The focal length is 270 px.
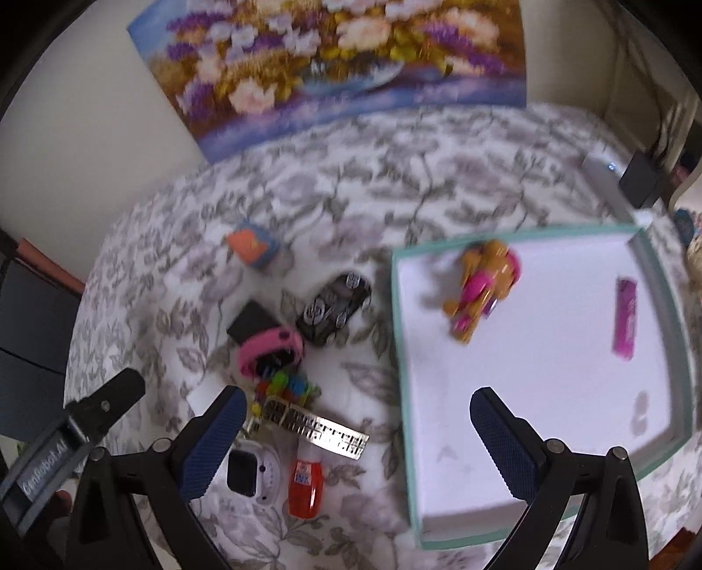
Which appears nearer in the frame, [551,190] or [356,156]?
[551,190]

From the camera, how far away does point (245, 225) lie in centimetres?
29.3

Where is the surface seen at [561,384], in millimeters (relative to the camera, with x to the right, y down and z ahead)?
(165, 61, 163)

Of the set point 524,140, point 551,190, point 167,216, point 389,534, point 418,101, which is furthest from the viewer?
point 167,216

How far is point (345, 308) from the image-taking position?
22.1 centimetres

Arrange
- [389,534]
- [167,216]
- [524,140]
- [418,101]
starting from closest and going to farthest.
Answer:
1. [389,534]
2. [524,140]
3. [418,101]
4. [167,216]

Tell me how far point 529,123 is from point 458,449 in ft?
1.436

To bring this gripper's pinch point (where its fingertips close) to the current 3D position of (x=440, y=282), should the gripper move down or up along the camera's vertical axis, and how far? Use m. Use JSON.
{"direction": "up", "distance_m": 0.059}

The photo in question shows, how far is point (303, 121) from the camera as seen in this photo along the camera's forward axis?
0.365 metres

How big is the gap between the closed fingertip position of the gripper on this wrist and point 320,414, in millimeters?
101

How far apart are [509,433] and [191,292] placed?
360mm

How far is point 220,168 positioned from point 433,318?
0.466 m

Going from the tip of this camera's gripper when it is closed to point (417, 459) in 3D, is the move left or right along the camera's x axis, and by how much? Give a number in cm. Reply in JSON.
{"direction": "right", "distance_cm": 4.6}

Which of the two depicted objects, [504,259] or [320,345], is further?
[320,345]

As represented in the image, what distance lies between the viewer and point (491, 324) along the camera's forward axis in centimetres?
19.8

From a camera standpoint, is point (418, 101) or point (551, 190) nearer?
point (551, 190)

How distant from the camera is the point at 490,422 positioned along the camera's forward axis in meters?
0.086

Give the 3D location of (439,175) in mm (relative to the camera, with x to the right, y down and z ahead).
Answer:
(95, -151, 267)

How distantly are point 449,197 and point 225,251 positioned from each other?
0.908ft

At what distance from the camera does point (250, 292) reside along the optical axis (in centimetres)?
27.6

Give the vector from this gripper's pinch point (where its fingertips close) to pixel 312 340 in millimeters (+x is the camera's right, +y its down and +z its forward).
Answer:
(-37, -10, 90)

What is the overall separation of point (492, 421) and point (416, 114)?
0.416 meters

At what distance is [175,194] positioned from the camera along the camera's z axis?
1.436 feet

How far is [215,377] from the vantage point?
250 mm

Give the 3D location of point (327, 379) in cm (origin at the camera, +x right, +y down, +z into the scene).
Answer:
(-2.4, 5.9, 22.1)

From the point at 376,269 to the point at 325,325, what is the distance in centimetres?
7.2

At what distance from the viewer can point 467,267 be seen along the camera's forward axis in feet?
0.567
